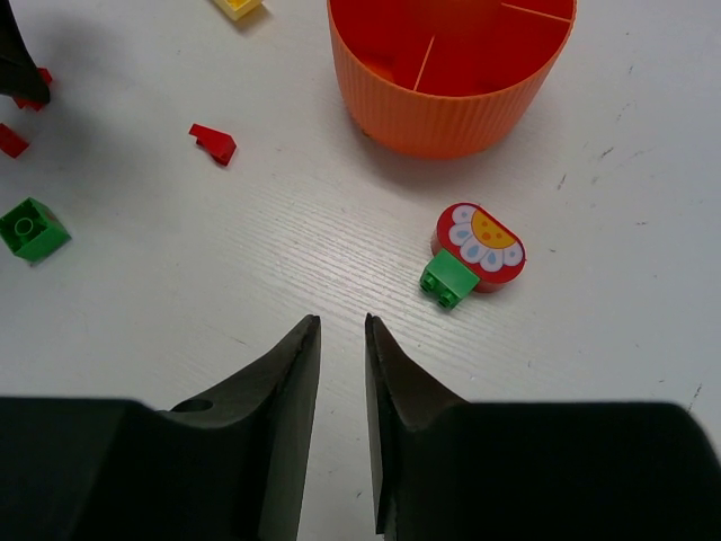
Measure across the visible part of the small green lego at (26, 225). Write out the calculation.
Actual size: about 3.9 cm
Endpoints: (14, 209), (49, 254)
Apparent size = sqrt((49 - 14)^2 + (254 - 209)^2) = 57 px
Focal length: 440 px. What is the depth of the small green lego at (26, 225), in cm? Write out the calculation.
Distance from the camera = focal length * actual size / apparent size = 440 * 3.9 / 57 = 30.1 cm
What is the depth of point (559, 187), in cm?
33.0
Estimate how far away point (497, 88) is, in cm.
31.7
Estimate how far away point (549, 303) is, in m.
0.309
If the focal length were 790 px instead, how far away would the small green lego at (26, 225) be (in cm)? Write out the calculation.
Distance from the camera = focal length * actual size / apparent size = 790 * 3.9 / 57 = 54.1 cm
